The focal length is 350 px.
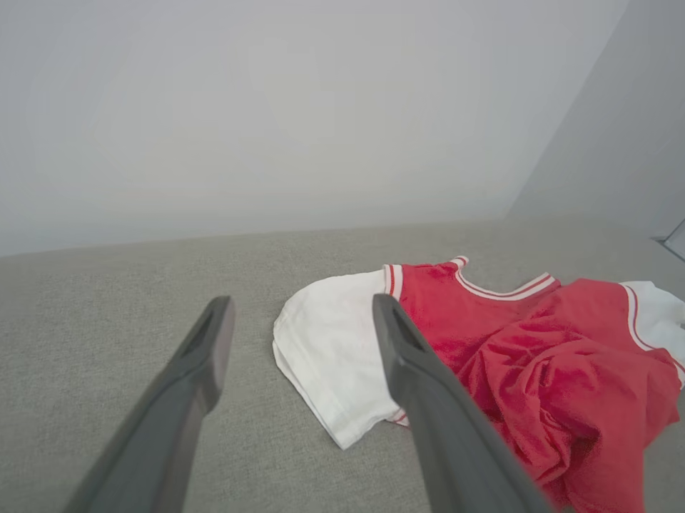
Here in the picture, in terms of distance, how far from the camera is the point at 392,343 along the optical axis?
0.280 ft

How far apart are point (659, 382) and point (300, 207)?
0.494m

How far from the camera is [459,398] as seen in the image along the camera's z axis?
0.070 m

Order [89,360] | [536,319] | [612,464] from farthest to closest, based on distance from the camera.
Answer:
[536,319] → [89,360] → [612,464]

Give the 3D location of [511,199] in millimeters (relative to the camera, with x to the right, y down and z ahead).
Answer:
(370, -124, 806)

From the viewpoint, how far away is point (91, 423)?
221mm

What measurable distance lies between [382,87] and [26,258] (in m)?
0.512

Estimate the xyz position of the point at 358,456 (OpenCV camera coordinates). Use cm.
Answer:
(1.2, 14.1, 24.1)

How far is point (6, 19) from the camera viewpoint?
1.052 ft

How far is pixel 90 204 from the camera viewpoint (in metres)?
0.470

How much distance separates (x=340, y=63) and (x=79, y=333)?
450mm

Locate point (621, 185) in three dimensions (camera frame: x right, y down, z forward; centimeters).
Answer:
(76.2, -19.4, 101.3)

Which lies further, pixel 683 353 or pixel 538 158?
pixel 538 158

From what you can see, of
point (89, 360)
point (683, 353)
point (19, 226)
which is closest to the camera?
point (89, 360)

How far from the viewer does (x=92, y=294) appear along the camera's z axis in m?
0.308

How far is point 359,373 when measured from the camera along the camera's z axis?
0.886 feet

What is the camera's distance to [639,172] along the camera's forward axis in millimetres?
1008

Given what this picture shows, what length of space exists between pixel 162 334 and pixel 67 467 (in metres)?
0.113

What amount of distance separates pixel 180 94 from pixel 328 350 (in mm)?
375

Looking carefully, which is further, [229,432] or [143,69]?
[143,69]

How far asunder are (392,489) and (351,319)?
125 mm

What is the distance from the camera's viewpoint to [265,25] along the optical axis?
423 mm

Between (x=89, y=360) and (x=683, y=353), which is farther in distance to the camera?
(x=683, y=353)
